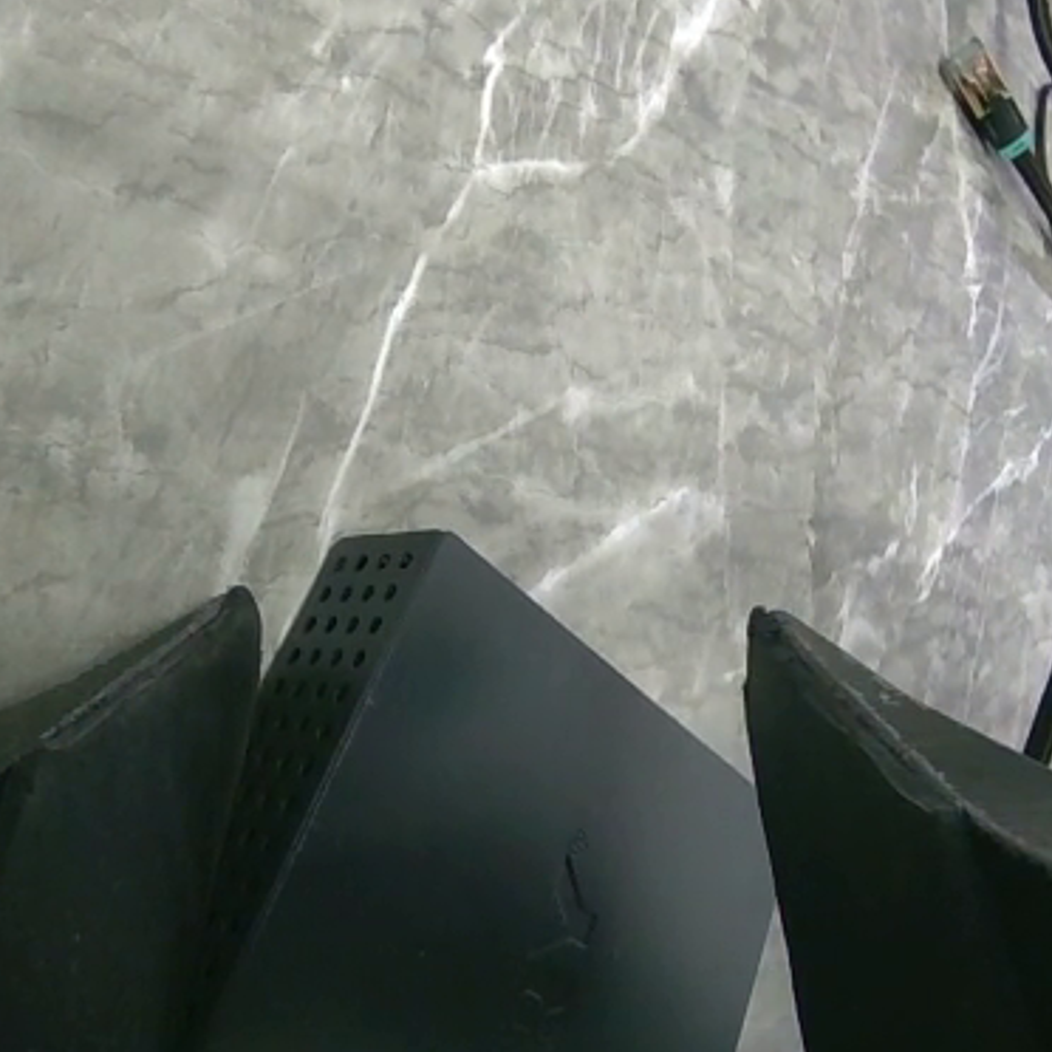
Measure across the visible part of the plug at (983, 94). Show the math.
Actual size ~ 4.0 cm
Opposite edges: (956, 49), (1020, 156)
Size in the image = sqrt((1020 - 956)**2 + (156 - 49)**2) = 125 px
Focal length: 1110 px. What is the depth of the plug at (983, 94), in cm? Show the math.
Distance = focal length * actual size / size in the image = 1110 * 4.0 / 125 = 35.5 cm
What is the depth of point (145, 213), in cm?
15.0
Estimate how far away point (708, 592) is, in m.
0.232
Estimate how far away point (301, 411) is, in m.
0.165
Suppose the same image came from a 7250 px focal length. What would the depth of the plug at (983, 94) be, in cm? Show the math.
Distance = focal length * actual size / size in the image = 7250 * 4.0 / 125 = 232.0 cm
